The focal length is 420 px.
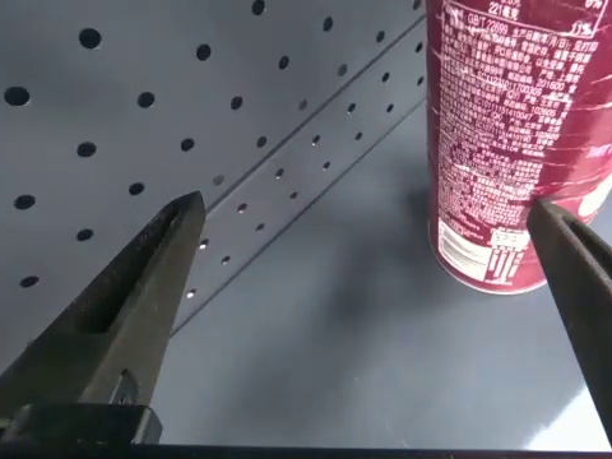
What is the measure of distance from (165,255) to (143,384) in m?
0.028

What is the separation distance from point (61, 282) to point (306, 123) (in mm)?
123

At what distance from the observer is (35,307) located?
0.167 m

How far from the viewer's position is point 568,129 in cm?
10.8

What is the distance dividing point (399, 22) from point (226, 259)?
147 mm

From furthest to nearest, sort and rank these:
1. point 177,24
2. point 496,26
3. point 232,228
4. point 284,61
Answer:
point 232,228
point 284,61
point 177,24
point 496,26

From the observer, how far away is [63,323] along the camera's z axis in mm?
81

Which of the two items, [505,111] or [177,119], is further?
[177,119]

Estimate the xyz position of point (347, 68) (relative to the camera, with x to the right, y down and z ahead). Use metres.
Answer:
(0.020, -0.075, 0.194)

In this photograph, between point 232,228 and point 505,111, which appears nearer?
point 505,111

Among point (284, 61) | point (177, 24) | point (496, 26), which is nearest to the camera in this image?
point (496, 26)

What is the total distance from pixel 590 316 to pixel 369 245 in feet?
0.422

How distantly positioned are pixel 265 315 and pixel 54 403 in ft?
0.489

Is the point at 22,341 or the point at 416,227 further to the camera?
the point at 416,227

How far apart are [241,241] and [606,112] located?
0.543ft

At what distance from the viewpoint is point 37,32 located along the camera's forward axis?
11.5 cm

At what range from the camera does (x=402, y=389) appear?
0.181 m

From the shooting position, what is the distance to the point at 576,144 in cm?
11.1

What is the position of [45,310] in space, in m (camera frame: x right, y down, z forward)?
(-0.103, 0.032, 0.172)

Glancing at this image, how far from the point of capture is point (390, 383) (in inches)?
7.22

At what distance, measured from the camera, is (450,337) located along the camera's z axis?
0.605 ft

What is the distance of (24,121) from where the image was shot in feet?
0.412

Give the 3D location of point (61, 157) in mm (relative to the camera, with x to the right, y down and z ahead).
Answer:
(-78, -23, 139)
